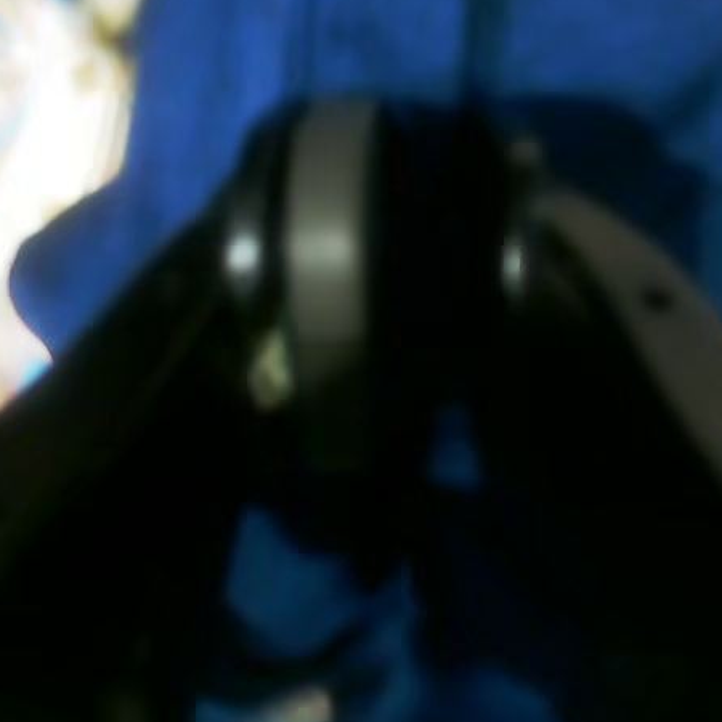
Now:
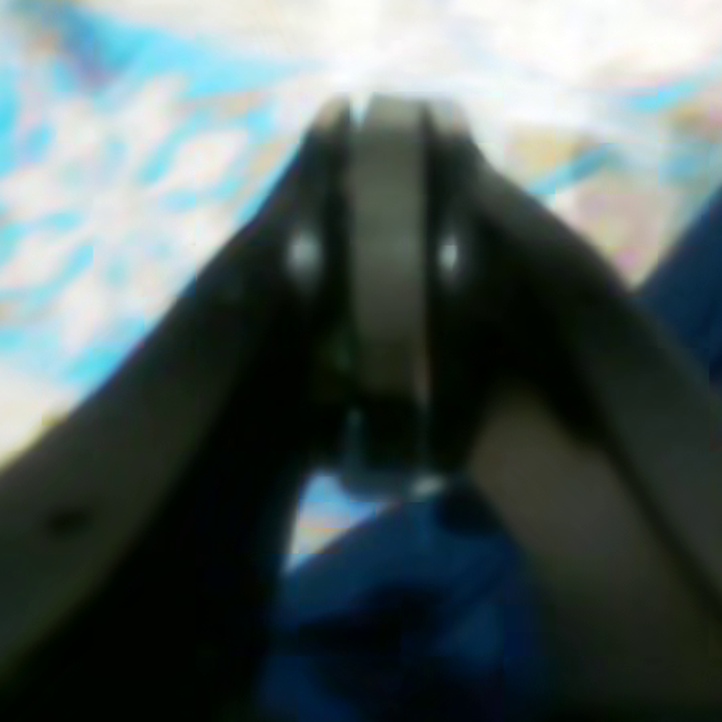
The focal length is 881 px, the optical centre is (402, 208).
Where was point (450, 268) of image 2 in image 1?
moved
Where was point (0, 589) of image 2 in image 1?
on the gripper
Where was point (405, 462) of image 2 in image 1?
moved
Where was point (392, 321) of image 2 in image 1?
moved
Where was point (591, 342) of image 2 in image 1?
on the gripper
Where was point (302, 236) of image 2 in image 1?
on the gripper
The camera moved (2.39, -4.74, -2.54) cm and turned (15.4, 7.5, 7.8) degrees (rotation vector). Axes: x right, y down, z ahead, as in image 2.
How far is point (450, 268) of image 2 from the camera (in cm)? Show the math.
Match in image 1: it moved, so can't triangulate
Depth ~ 9.4 cm
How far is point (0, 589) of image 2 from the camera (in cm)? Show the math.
Match in image 1: it moves with the camera, so can't triangulate
Depth ~ 5.1 cm
